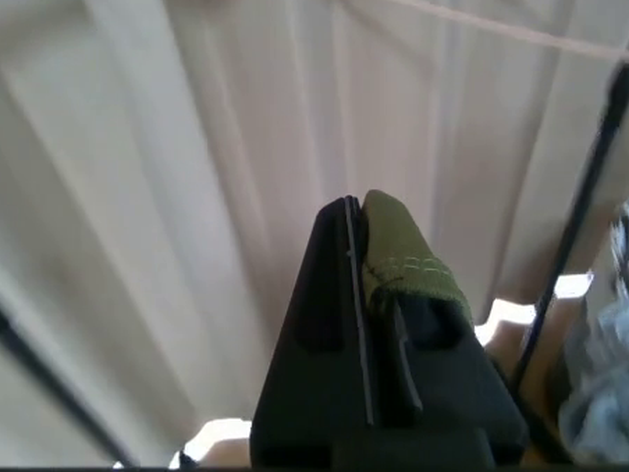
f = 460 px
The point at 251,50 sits 54.6 centimeters from the camera.
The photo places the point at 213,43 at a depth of 54.7 centimeters.
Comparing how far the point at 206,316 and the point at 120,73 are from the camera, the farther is the point at 206,316.
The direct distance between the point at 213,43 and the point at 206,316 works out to 41.8 centimeters.
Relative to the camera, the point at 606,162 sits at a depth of 61.8 centimeters.
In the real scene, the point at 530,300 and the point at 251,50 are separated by 99.5 centimeters, point to point.
